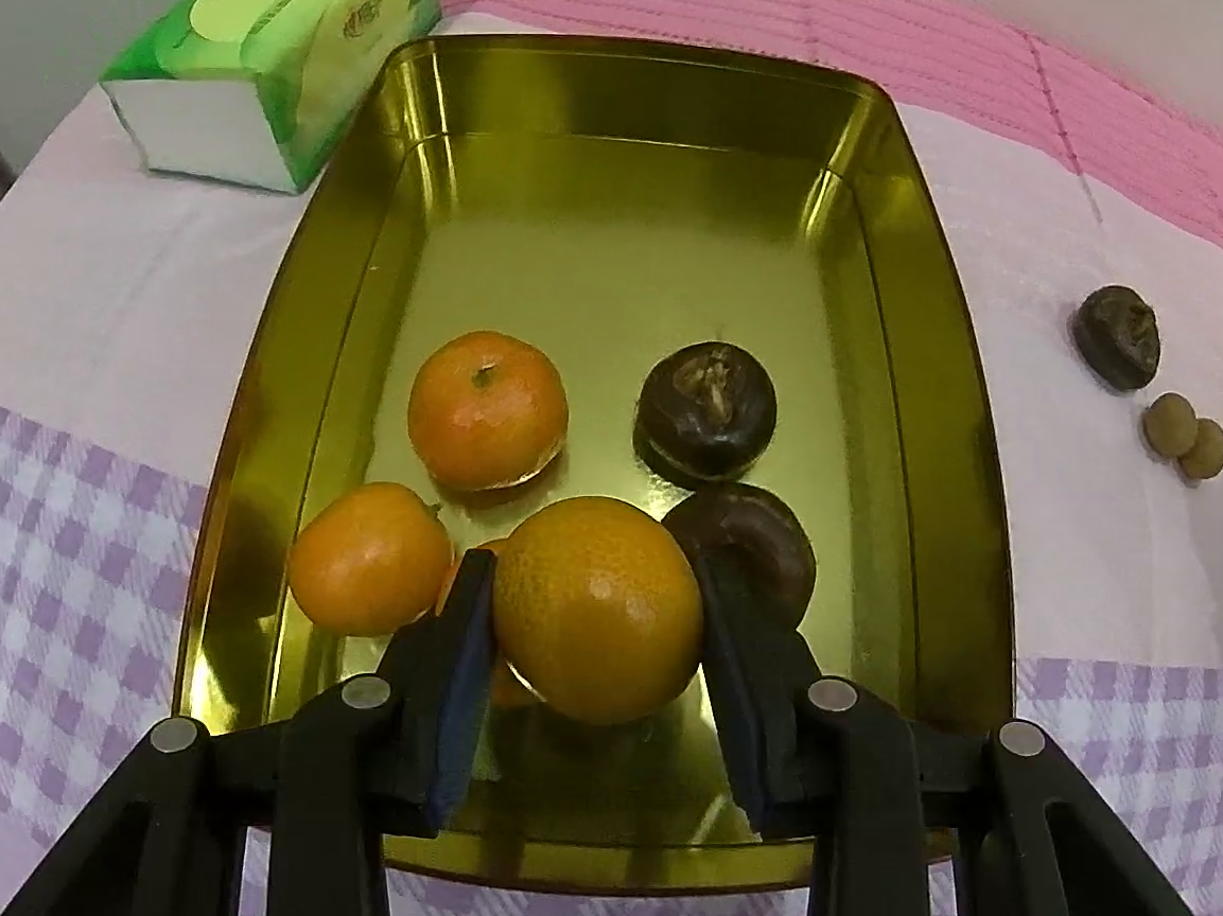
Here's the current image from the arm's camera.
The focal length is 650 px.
To crop the dark brown fruit at x=1114, y=327 out of this picture while leaving the smaller tangerine at x=489, y=407 in, which edge, right or left, should the crop come from?
(A) right (B) left
A
Tap the green tissue pack on its side nearest the dark wrinkled fruit at x=708, y=403. Does it scoot right or left as the camera sees it?
(A) right (B) left
B
Should the camera swing left or right to bring the green tissue pack toward the centre of the view?
(A) left (B) right
A
If the dark wrinkled fruit at x=708, y=403 is handed over to where the smaller tangerine at x=489, y=407 sits, which way does it travel in the image, right or left?
(A) right (B) left
B
